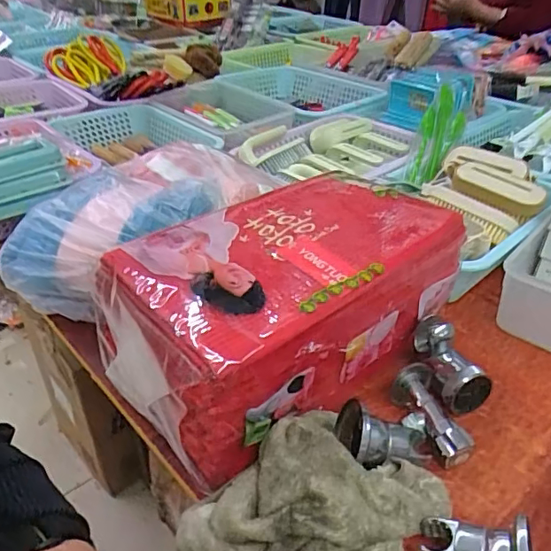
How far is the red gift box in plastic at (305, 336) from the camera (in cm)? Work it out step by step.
Edges: (137, 411), (447, 208)
Real size ≈ 35.9 cm
Apparent size = sqrt((447 - 137)^2 + (411 - 208)^2) = 371 px
Focal length ≈ 520 px
Depth = focal length * real size / apparent size = 520 * 35.9 / 371 = 50.3 cm
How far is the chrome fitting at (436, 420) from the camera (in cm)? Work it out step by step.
Edges: (402, 368), (460, 463)
Real size ≈ 10.1 cm
Apparent size = sqrt((460 - 402)^2 + (463 - 368)^2) = 111 px
Depth = focal length * real size / apparent size = 520 * 10.1 / 111 = 47.3 cm
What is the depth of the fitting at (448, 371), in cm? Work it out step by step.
Edges: (418, 323), (479, 407)
Real size ≈ 10.0 cm
Apparent size = sqrt((479 - 418)^2 + (407 - 323)^2) = 104 px
Depth = focal length * real size / apparent size = 520 * 10.0 / 104 = 50.0 cm
